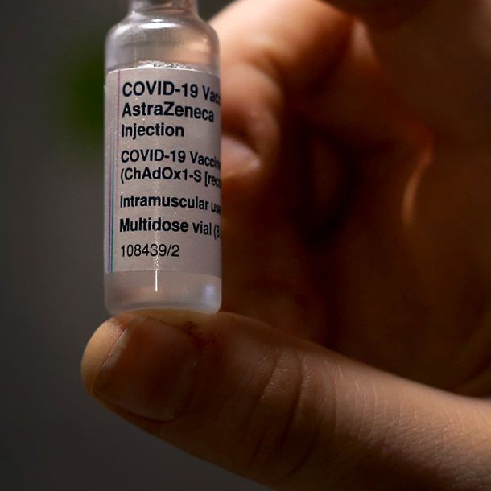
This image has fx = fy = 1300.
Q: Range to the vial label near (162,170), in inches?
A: 6.9 in
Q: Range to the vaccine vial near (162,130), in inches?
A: 6.9 in
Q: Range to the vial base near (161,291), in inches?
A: 7.0 in
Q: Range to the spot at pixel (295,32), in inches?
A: 9.7 in
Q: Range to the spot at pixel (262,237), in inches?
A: 9.2 in
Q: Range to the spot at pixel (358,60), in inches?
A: 10.0 in
